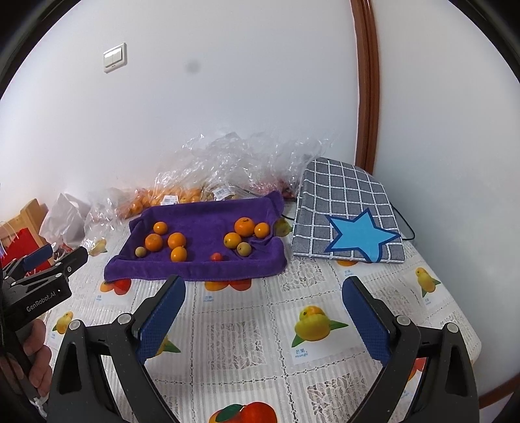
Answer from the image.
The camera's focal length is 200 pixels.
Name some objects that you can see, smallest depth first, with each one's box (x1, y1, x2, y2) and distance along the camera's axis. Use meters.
orange fruit: [204, 281, 229, 291]; 0.329 m
orange fruit: [229, 279, 252, 291]; 0.330 m
orange fruit: [170, 246, 187, 262]; 0.355 m
blue star: [325, 208, 400, 262]; 0.380 m
orange fruit: [224, 232, 242, 249]; 0.382 m
orange fruit: [145, 233, 163, 252]; 0.384 m
orange fruit: [167, 232, 186, 250]; 0.387 m
orange fruit: [254, 222, 270, 239]; 0.406 m
orange fruit: [234, 217, 255, 237]; 0.408 m
orange fruit: [153, 222, 168, 235]; 0.429 m
purple towel: [104, 191, 287, 281]; 0.464 m
gray plaid cloth: [292, 157, 405, 263]; 0.486 m

